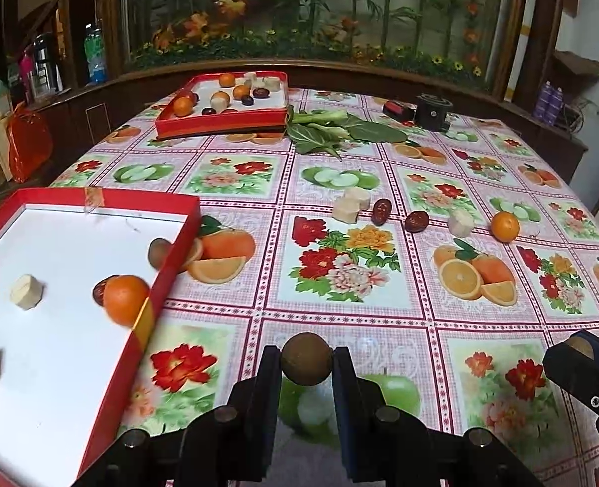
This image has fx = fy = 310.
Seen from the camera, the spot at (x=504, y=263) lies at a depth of 25.2cm.
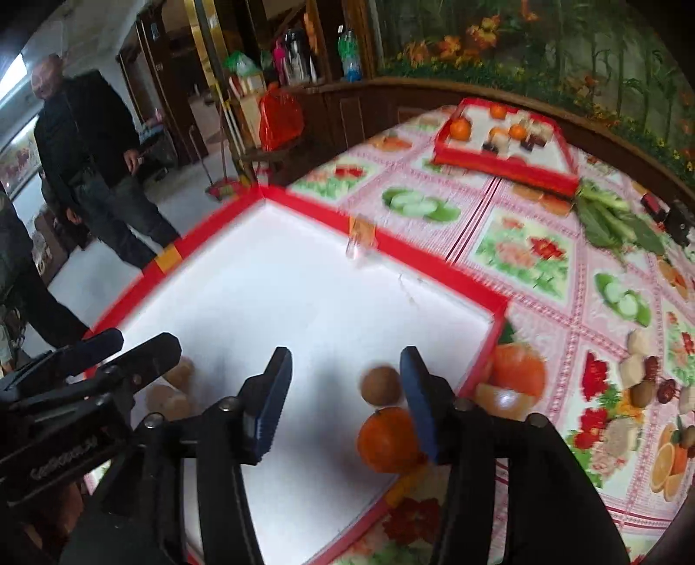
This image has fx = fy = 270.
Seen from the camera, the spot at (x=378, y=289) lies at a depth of 19.2cm.
